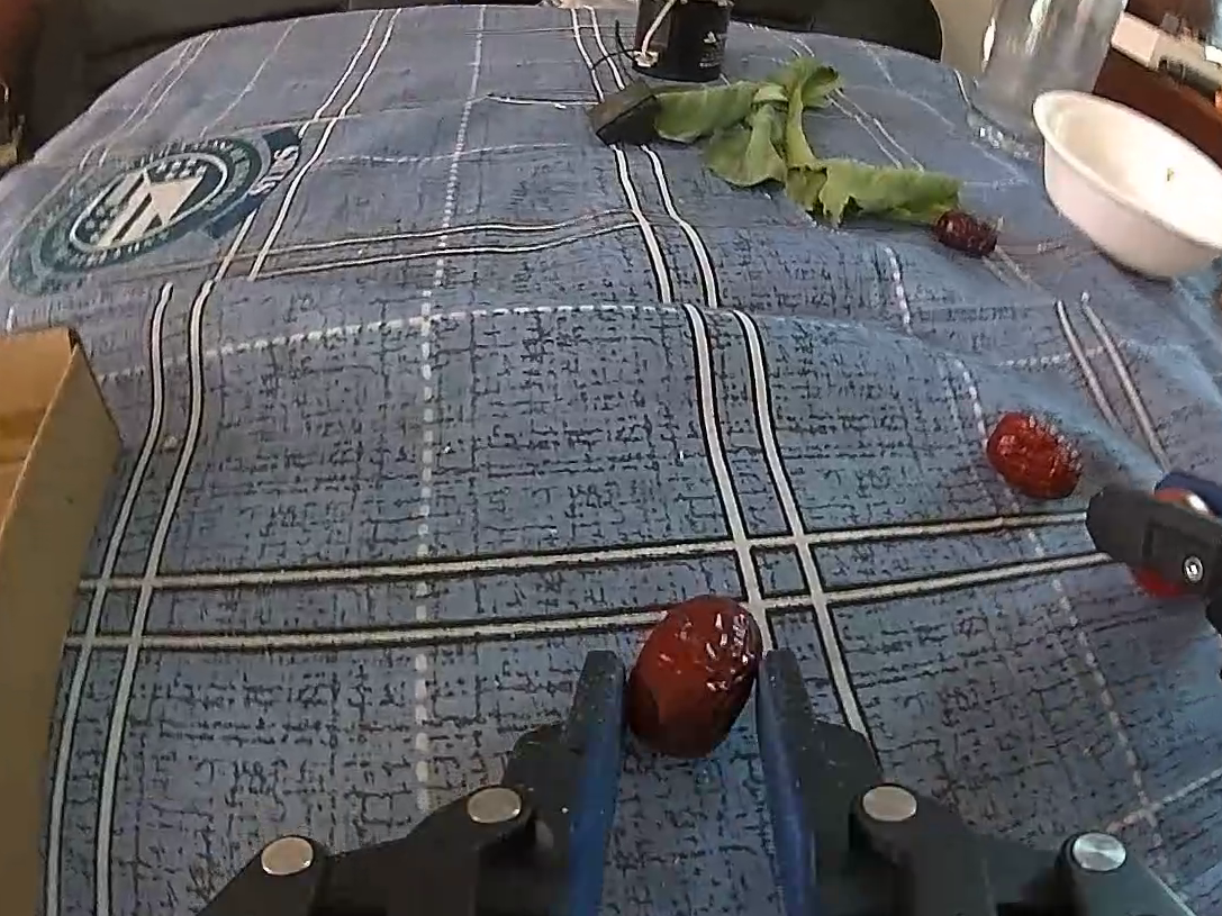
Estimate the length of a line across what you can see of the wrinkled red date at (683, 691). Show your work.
Physical size ≈ 3.1 cm
Edge pixels: (650, 750), (736, 600)
Size in the image = √((736 - 650)² + (750 - 600)²) = 173 px
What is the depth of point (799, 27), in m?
1.028
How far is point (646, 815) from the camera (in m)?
0.116
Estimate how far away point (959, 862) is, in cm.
6.3
